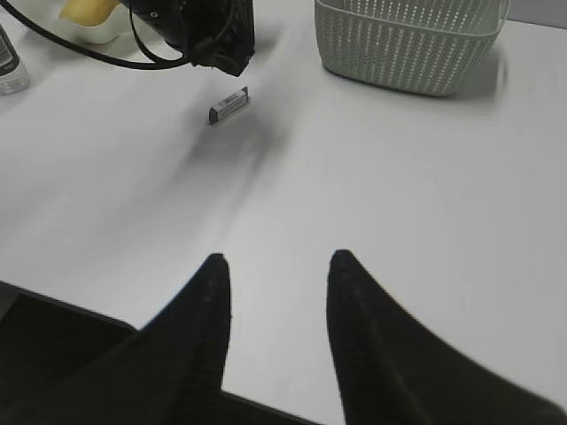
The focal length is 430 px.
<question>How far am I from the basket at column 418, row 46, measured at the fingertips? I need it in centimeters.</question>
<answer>40.2 cm.</answer>
